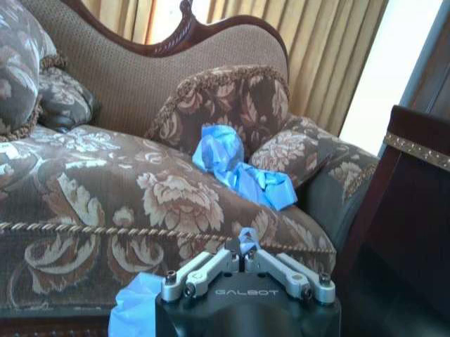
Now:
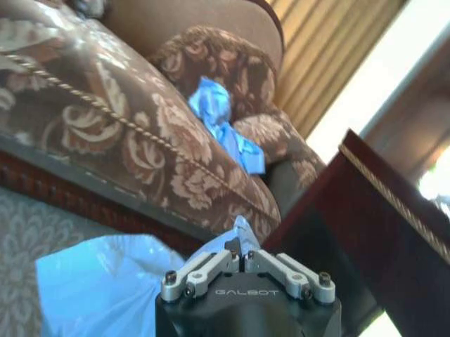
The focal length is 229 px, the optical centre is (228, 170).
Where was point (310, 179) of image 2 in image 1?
[357, 182]
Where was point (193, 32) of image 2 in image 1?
[182, 86]
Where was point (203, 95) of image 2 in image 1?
[207, 145]
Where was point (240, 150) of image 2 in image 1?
[263, 186]
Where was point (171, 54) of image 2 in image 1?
[166, 119]
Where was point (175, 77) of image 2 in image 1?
[175, 140]
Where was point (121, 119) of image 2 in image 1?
[97, 230]
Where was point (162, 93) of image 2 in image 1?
[155, 167]
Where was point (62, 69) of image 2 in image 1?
[11, 207]
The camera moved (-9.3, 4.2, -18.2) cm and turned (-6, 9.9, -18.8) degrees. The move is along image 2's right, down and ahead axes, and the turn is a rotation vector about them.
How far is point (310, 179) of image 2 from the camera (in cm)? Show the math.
In image 1: (357, 182)
Lens distortion: small
Without the rotation = (357, 182) rotated by (6, -9.9, 18.8) degrees = (303, 190)
Disparity in y = 190 - 179 = 11 px
Pixels from centre = 190 - 170 = 20 px
Depth = (focal length * move down - pixels from centre * move ahead) / disparity = (229 * 4.2 - 20 * (-18.2)) / 11 = (961.8 - (-364)) / 11 = 1325.8 / 11 = 120.5 cm
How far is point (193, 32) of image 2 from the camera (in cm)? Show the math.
In image 1: (182, 86)
Lens distortion: small, but non-square pixels can throw off triangulation
Depth by eye ≈ 124.3 cm
